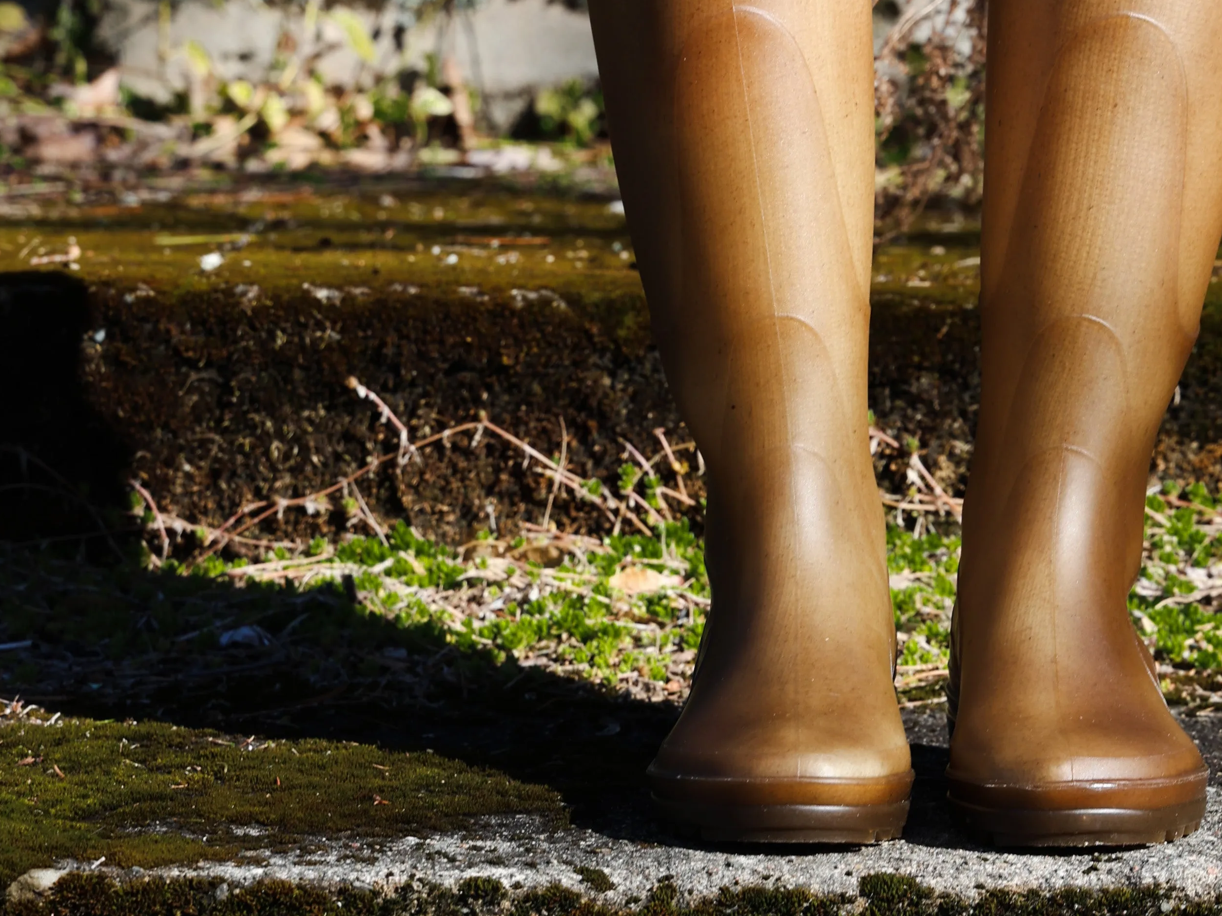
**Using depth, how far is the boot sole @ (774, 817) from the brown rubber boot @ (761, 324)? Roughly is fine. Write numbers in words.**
eight inches

